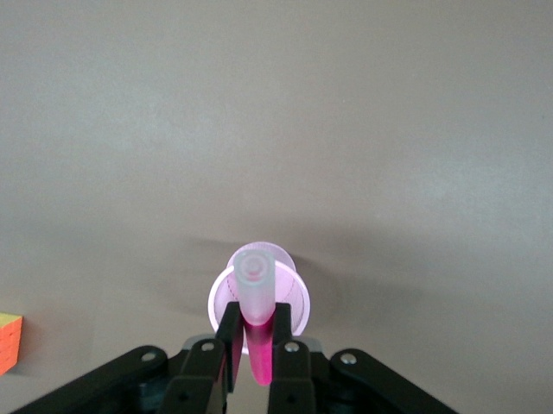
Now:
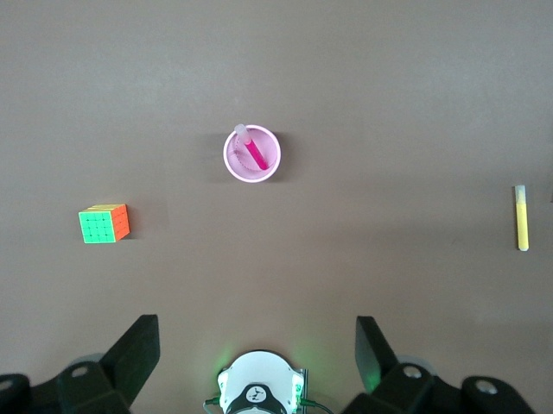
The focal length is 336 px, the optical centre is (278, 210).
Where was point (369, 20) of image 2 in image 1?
[464, 129]
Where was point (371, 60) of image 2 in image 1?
[455, 184]
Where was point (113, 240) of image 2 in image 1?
out of view
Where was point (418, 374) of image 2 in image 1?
on the gripper
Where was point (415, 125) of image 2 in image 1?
[498, 287]
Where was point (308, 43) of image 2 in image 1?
[372, 139]
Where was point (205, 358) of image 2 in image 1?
out of view
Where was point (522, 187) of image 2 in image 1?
out of view
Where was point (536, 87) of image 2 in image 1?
out of view
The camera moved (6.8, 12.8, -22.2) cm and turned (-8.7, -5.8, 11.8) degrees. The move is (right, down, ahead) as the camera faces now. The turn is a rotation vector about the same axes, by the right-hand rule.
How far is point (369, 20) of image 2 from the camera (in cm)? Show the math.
In image 1: (464, 129)
Lens distortion: small
With the camera's turn undone = (464, 129) rotated by (8.7, 5.8, -11.8) degrees = (495, 20)
Parallax in x = 495 − 369 = 126 px
Pixels from centre = 495 − 278 = 217 px
Depth = (focal length × move right − pixels from centre × move ahead) / parallax = (336 × 6.8 − 217 × (-22.2)) / 126 = (2284.8 − (-4817.4)) / 126 = 7102.2 / 126 = 56.4 cm
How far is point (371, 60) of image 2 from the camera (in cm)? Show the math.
In image 1: (455, 184)
Lens distortion: small
With the camera's turn undone = (455, 184) rotated by (8.7, 5.8, -11.8) degrees = (492, 85)
Parallax in x = 492 − 371 = 121 px
Pixels from centre = 492 − 278 = 214 px
Depth = (focal length × move right − pixels from centre × move ahead) / parallax = (336 × 6.8 − 214 × (-22.2)) / 121 = (2284.8 − (-4750.8)) / 121 = 7035.6 / 121 = 58.1 cm
